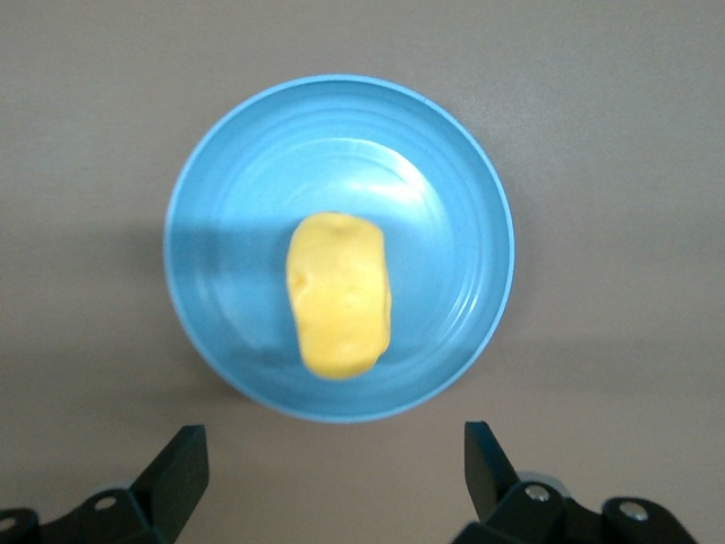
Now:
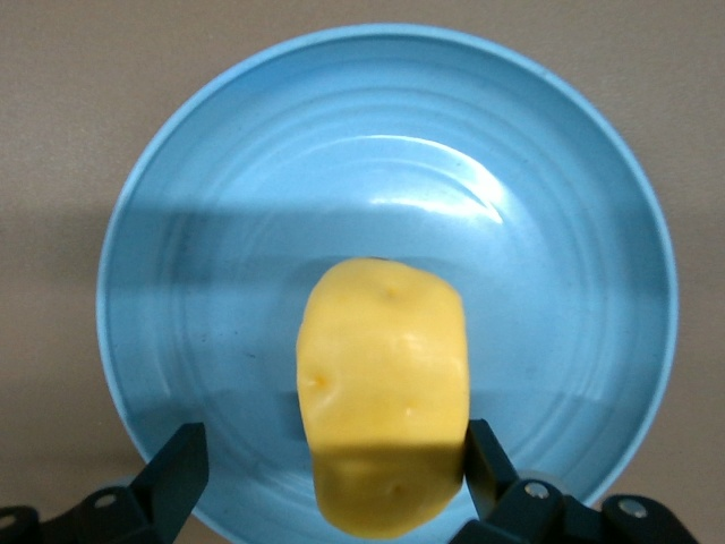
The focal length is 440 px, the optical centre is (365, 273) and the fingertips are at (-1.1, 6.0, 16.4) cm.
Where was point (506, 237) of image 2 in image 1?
[418, 199]
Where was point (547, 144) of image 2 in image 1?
[437, 141]
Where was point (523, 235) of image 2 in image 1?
[428, 198]
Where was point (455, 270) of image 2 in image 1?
[385, 221]
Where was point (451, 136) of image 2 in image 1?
[380, 137]
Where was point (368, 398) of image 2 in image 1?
[327, 287]
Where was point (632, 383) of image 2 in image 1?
[496, 285]
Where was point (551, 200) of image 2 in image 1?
[443, 175]
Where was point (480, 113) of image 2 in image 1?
[396, 123]
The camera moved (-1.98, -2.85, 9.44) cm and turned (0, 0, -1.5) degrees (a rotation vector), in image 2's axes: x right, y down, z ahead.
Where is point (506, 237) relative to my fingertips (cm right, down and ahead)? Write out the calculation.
In image 1: (418, 199)
Lens distortion: small
Without the rotation = (418, 199) rotated by (0, 0, 1.5) degrees = (420, 200)
Parallax in x = 420 − 506 = -86 px
Pixels from centre = 420 − 365 = 55 px
Depth = (focal length × move right − pixels from centre × move ahead) / parallax = (440 × (-1.98) − 55 × 9.44) / (-86) = (-871.2 − 519.2) / (-86) = -1390.4 / (-86) = 16.2 cm
Right of the camera = (x − centre x) × depth / focal length = (506 − 365) × 16.2 / 440 = 5.2 cm
Down from the camera = (y − centre y) × depth / focal length = (237 − 273) × 16.2 / 440 = -1.3 cm
From the fingertips = (right, down, depth) − fingertips = (5.2, -1.3, 16.2) − (-1.1, 6.0, 16.4) = (6.3, -7.3, -0.2) cm
If I closed now, would that point be between the fingertips? no
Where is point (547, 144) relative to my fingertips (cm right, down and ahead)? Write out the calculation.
In image 1: (437, 141)
Lens distortion: small
Without the rotation = (437, 141) rotated by (0, 0, 1.5) degrees = (440, 143)
Parallax in x = 440 − 547 = -107 px
Pixels from centre = 440 − 365 = 75 px
Depth = (focal length × move right − pixels from centre × move ahead) / parallax = (440 × (-1.98) − 75 × 9.44) / (-107) = (-871.2 − 708) / (-107) = -1579.2 / (-107) = 14.8 cm
Right of the camera = (x − centre x) × depth / focal length = (547 − 365) × 14.8 / 440 = 6.1 cm
Down from the camera = (y − centre y) × depth / focal length = (144 − 273) × 14.8 / 440 = -4.3 cm
From the fingertips = (right, down, depth) − fingertips = (6.1, -4.3, 14.8) − (-1.1, 6.0, 16.4) = (7.2, -10.3, -1.6) cm
If I closed now, would that point be between the fingertips? no
